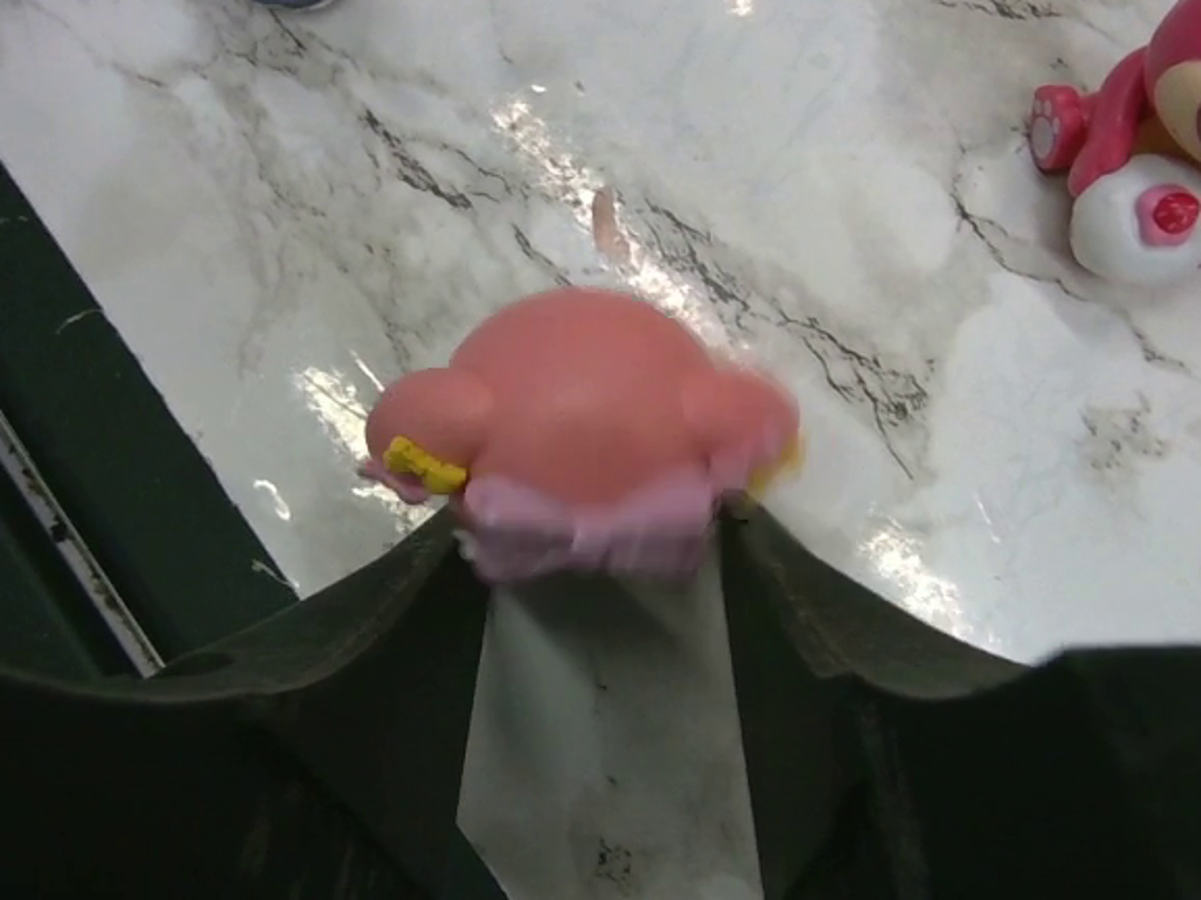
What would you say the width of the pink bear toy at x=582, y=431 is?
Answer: 50 mm
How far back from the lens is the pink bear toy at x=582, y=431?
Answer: 116 mm
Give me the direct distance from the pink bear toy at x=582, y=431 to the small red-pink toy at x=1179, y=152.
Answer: 108 mm
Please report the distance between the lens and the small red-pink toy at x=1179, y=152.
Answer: 132 mm
